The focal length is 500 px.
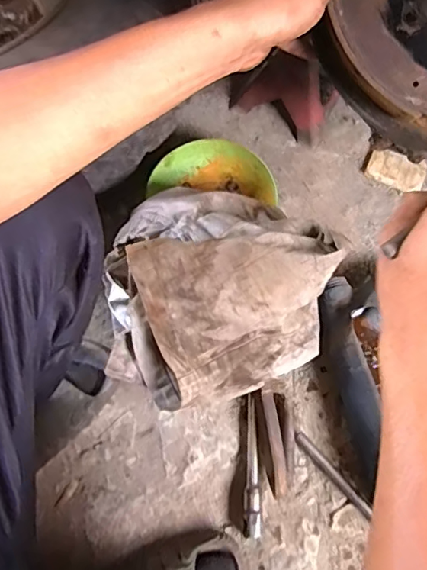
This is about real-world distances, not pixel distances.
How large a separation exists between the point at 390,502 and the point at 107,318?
1.855 feet

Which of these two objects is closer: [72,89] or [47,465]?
[72,89]

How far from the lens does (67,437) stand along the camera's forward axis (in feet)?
2.205

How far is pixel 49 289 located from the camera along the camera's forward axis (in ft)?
1.211

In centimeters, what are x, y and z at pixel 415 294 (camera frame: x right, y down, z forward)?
(12.6, 0.5, 29.7)

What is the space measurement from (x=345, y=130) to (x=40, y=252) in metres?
0.685

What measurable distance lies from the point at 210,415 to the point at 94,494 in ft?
0.548

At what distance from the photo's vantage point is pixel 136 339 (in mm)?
640

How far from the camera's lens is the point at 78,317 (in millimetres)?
410

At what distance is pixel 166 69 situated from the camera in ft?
0.998

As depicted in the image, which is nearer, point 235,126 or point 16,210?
point 16,210

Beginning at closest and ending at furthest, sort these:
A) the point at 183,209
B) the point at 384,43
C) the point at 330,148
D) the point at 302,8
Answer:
the point at 302,8 < the point at 384,43 < the point at 183,209 < the point at 330,148

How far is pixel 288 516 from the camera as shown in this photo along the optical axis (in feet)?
2.261

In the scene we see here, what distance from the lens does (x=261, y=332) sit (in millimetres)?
637

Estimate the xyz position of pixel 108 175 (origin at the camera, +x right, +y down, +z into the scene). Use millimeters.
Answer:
(-150, -166, 739)

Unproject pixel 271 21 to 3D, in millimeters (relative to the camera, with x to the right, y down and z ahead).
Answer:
(39, -177, 307)

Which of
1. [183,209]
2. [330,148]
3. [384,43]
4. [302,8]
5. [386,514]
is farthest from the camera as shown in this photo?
[330,148]

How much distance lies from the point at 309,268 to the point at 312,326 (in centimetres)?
15.5

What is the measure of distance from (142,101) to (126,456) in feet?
1.737

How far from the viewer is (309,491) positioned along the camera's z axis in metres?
0.707

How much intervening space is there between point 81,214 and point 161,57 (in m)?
0.124

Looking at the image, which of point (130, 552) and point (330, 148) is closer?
point (130, 552)

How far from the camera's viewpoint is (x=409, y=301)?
30.0 centimetres
